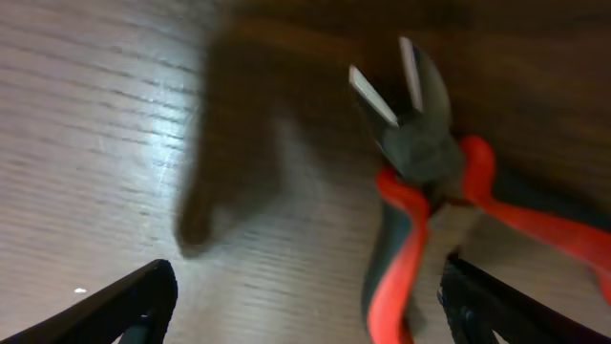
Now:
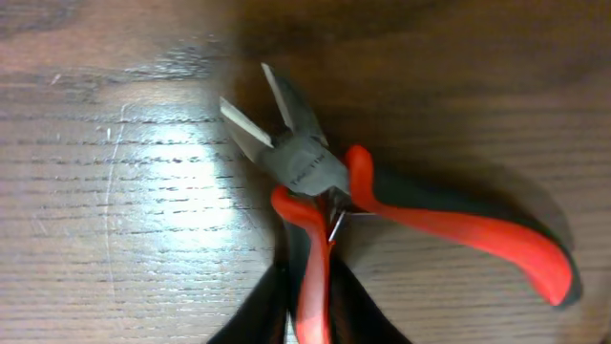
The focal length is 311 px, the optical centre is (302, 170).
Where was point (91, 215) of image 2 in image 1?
[157, 144]
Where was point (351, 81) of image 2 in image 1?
[480, 76]
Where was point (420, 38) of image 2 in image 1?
[569, 50]
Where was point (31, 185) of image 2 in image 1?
[107, 97]
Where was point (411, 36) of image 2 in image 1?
[561, 45]
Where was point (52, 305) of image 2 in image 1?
[84, 224]
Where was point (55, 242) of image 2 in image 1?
[110, 162]
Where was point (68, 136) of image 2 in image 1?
[166, 55]
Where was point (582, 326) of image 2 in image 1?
out of view
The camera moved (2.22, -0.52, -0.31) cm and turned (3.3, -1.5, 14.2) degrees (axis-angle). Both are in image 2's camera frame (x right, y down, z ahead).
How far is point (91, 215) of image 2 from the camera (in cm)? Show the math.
Same point in image 1: (157, 144)
Lens distortion: small
Corrected for the turn = (157, 144) rotated by (-3.3, 1.5, -14.2) degrees = (167, 197)
Parallax in x = 167 - 91 = 76 px
Pixels from centre = 167 - 302 = -135 px
Depth = (focal length * move right - pixels from centre * move ahead) / parallax = (311 * 2.22 - (-135) * (-0.31)) / 76 = (690.42 - 41.85) / 76 = 648.57 / 76 = 8.5 cm
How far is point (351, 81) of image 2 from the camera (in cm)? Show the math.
Same point in image 1: (480, 76)
Lens distortion: small
Corrected for the turn = (480, 76) rotated by (-3.3, 1.5, -14.2) degrees = (461, 53)
Parallax in x = 461 - 351 = 110 px
Pixels from centre = 461 - 302 = 159 px
Depth = (focal length * move right - pixels from centre * move ahead) / parallax = (311 * 2.22 - 159 * (-0.31)) / 110 = (690.42 - (-49.29)) / 110 = 739.71 / 110 = 6.7 cm
